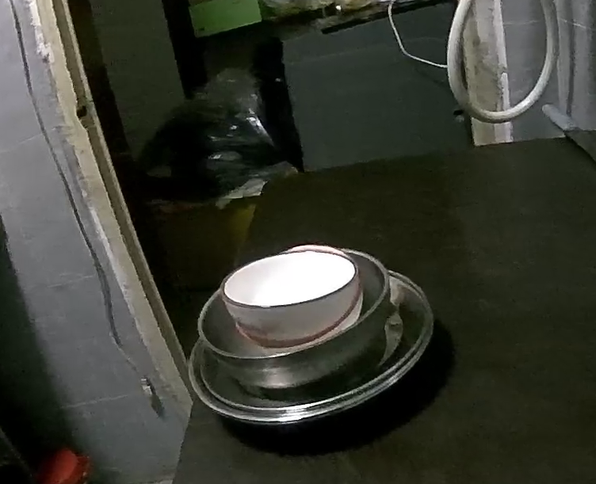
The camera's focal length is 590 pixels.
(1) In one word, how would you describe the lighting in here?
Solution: Dim
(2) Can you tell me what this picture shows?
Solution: A stack of nested bowls and metal dishes sits near the edge of a dark table in a dim, cluttered room.
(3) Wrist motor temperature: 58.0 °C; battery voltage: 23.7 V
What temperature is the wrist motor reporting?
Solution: The wrist motor is reporting 58.0 °C.
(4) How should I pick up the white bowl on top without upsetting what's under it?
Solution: Grip it gently by the rim and lift it straight up while keeping the dishes beneath steady.
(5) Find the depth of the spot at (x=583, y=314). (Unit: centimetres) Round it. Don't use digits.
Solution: Thirty-eight centimetres
